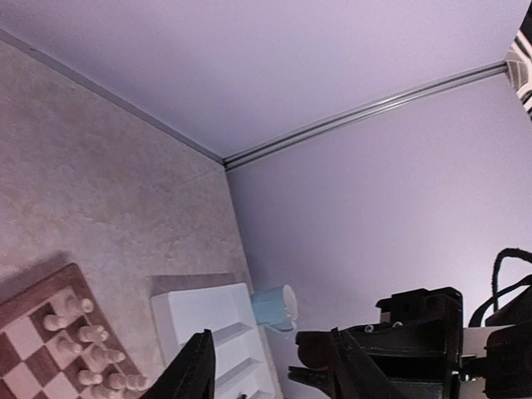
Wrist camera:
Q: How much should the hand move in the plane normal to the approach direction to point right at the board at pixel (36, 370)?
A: 8.0 in to the left and 4.8 in down.
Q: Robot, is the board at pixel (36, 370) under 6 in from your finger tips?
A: No.
